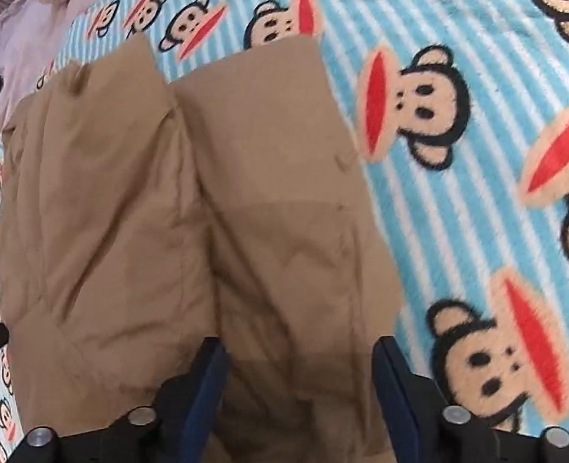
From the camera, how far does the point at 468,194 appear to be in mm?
170

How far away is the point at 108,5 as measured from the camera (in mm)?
423

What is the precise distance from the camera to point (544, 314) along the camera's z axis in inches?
5.50

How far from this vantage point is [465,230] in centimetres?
16.8

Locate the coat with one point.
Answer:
(166, 254)

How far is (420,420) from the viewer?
7.0cm

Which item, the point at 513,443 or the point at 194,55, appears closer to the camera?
the point at 513,443

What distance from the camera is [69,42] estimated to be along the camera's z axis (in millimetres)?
444

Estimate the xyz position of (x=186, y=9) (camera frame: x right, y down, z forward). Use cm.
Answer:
(-10.4, -23.3, 32.2)

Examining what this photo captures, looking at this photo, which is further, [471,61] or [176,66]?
[176,66]

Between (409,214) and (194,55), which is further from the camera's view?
(194,55)

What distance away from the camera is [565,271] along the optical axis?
0.137 metres

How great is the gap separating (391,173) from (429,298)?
0.234 ft

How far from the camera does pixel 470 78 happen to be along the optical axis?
0.177m

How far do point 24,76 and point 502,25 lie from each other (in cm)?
83.8

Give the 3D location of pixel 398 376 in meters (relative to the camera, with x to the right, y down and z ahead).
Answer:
(0.030, 0.038, 0.087)

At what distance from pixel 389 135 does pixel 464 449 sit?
176mm

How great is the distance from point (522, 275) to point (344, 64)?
0.560 feet
